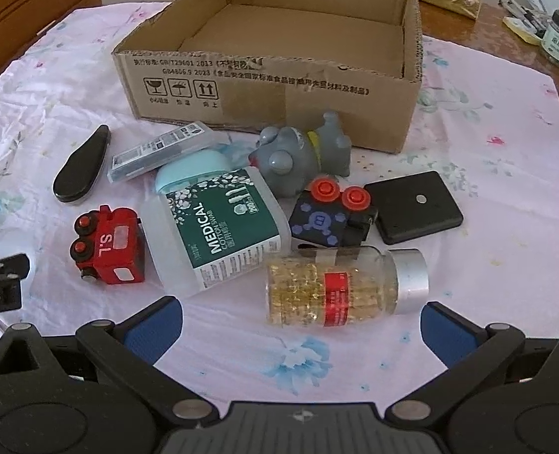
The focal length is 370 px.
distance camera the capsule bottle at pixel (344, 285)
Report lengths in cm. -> Estimated at 19.2 centimetres.
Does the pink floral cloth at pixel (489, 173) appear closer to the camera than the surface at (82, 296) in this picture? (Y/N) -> N
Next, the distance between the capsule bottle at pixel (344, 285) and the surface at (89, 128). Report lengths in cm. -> Somewhere around 29.2 centimetres.
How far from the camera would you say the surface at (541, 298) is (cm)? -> Around 22.4 centimetres.
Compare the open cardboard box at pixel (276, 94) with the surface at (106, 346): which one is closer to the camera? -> That's the surface at (106, 346).
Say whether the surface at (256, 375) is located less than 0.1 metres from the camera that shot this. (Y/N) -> N
